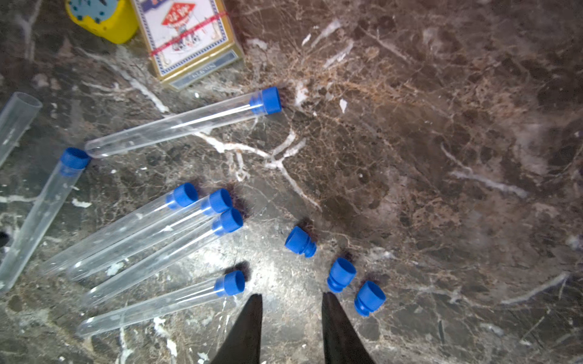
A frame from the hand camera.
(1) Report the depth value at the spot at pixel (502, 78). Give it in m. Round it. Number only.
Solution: 0.13
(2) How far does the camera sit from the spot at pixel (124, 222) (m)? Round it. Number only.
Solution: 0.17
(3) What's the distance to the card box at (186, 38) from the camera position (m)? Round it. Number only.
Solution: 0.14
